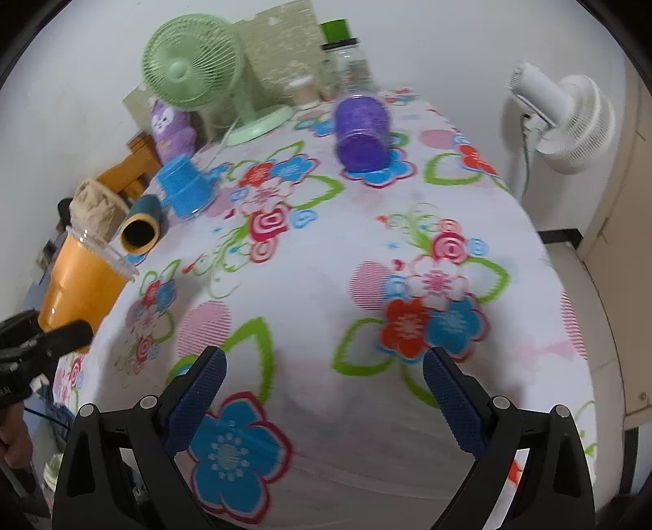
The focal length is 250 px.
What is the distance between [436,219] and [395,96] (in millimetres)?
394

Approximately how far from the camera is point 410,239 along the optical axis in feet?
0.59

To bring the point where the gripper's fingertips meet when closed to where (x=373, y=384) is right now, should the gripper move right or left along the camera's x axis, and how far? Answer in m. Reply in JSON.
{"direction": "right", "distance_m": 0.027}

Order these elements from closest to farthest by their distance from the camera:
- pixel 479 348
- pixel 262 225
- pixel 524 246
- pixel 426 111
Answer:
pixel 479 348, pixel 524 246, pixel 262 225, pixel 426 111

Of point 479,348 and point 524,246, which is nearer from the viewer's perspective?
point 479,348

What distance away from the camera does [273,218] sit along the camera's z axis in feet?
0.80

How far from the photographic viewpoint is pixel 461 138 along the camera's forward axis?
248 millimetres

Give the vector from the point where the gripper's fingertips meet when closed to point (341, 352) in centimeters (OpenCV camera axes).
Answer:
(1.0, 0.8, 1.8)

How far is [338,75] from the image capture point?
359mm

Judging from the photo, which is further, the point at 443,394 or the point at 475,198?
the point at 475,198

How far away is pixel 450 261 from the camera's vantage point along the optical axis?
15.9 centimetres

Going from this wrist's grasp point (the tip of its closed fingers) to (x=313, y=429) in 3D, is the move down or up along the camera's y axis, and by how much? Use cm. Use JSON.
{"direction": "down", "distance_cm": 4.9}

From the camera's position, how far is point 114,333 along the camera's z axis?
23.0cm

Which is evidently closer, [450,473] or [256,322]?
[450,473]

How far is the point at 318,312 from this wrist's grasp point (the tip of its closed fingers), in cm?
4.1

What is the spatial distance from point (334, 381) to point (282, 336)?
4.8cm

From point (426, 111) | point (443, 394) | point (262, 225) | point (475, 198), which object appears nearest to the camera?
point (443, 394)

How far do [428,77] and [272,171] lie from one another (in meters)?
0.49

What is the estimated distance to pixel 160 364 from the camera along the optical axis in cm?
18.2

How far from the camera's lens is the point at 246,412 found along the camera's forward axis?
14.0 centimetres

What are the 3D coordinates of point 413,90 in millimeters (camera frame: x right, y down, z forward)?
(195, -407, 402)

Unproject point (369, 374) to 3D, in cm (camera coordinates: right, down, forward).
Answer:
(2.6, 5.4, 13.5)

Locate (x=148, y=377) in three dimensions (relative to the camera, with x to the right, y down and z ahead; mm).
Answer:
(-162, 91, 177)

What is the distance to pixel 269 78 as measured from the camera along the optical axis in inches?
18.08

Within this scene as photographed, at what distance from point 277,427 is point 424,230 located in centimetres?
17.2

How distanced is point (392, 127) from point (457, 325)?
0.973 feet

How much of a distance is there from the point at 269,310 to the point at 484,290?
0.496 ft
